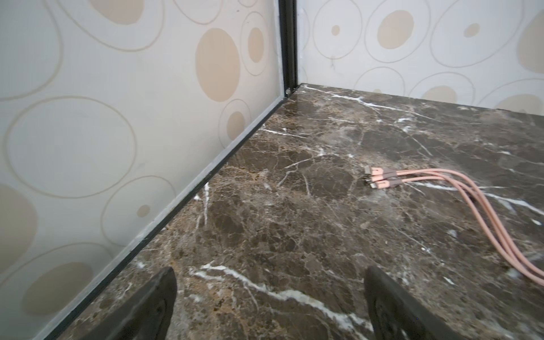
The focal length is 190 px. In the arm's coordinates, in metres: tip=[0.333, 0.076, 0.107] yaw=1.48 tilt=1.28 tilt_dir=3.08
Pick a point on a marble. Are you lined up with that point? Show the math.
Marble: at (269, 247)
Where the gripper would land if lowered vertically: (278, 324)
Offset right in the picture ≈ -0.007 m
Offset up in the picture ≈ 0.064 m
Picture right, in the arm's axes = (cos(yaw), sin(yaw)) = (cos(1.48), sin(1.48)) = (0.091, 0.996)
Picture up, in the arm's axes = (-sin(yaw), cos(yaw)) = (-0.996, 0.091)
Move = offset right * picture right + offset up * picture up = -0.007 * (0.091, 0.996) + 0.064 * (-0.996, 0.091) = (-0.064, -0.001) m
New position = tip + move = (0.333, 0.076) + (-0.064, -0.001) = (0.269, 0.075) m
Distance to move = sqrt((-0.064)^2 + (-0.001)^2) = 0.064 m
Lined up (within 0.02 m)? 0.064 >= 0.02, so no
